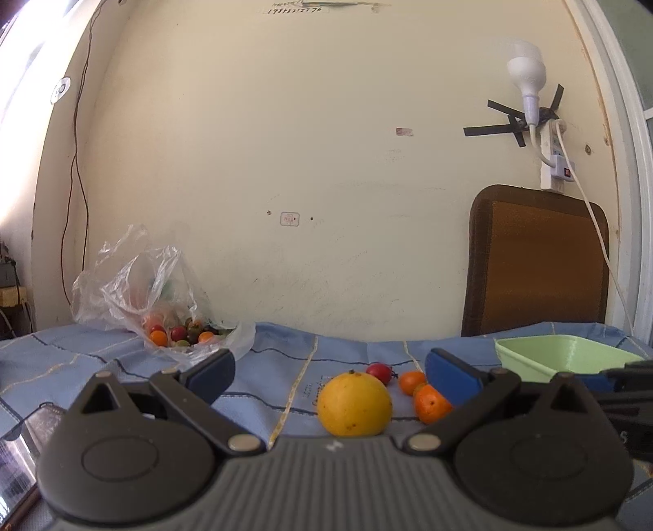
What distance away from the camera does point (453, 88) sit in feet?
1.60

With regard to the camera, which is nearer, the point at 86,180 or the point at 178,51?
the point at 178,51

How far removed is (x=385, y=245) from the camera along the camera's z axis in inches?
20.93

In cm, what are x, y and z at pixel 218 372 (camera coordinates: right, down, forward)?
(-4.9, 3.8, 11.9)

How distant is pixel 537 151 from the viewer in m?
0.41

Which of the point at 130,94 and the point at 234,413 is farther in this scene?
the point at 130,94

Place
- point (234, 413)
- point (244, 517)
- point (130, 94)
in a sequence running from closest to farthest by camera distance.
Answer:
point (244, 517)
point (234, 413)
point (130, 94)

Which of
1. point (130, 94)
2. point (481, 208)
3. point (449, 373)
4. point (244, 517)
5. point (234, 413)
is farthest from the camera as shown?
point (130, 94)

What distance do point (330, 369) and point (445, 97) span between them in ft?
1.77

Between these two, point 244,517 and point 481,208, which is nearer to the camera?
point 244,517

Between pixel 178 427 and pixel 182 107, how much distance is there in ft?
2.26

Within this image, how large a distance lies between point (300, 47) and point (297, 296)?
52.1cm

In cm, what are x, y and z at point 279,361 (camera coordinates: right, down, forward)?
(-7.6, 11.0, 41.0)

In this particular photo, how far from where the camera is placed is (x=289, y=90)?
1.671ft

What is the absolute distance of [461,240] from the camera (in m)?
0.52

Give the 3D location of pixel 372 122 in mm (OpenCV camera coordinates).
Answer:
(71, -296, 509)

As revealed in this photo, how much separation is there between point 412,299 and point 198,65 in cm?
68.8

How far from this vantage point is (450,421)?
6.7 cm

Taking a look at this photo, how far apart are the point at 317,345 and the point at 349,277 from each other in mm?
132

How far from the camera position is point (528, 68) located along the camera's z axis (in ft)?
1.18

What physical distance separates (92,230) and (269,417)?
666 millimetres

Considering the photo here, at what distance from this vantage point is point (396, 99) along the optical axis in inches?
19.69

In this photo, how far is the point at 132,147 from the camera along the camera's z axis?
1.763 feet
